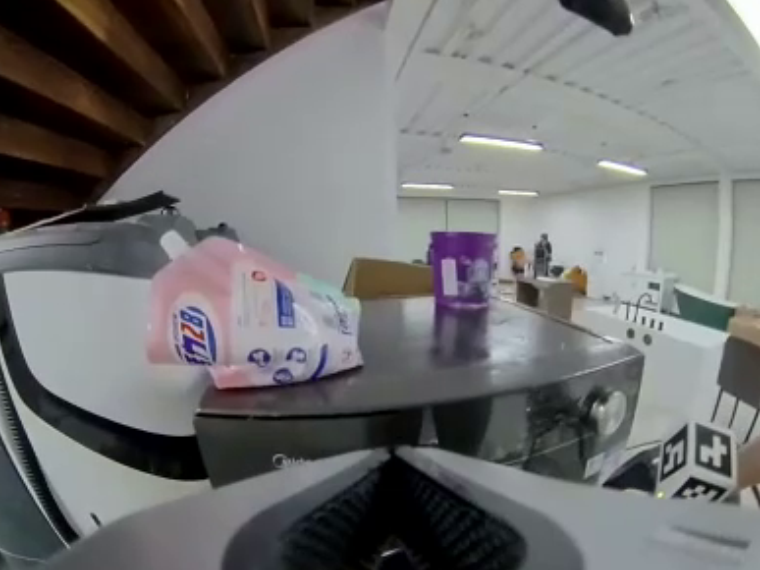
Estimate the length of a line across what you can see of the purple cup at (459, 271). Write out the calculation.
True size ≈ 13.0 cm
Endpoints: (433, 271), (489, 271)
Apparent size = 489 - 433 = 56 px
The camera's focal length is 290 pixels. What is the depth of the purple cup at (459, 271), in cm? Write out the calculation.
Distance = focal length · true size / apparent size = 290 · 13.0 / 56 = 67.3 cm
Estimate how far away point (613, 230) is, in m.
4.966
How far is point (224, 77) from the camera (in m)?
1.200
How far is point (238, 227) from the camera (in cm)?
145.9
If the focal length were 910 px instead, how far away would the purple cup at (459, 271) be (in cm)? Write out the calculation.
Distance = focal length · true size / apparent size = 910 · 13.0 / 56 = 211.2 cm
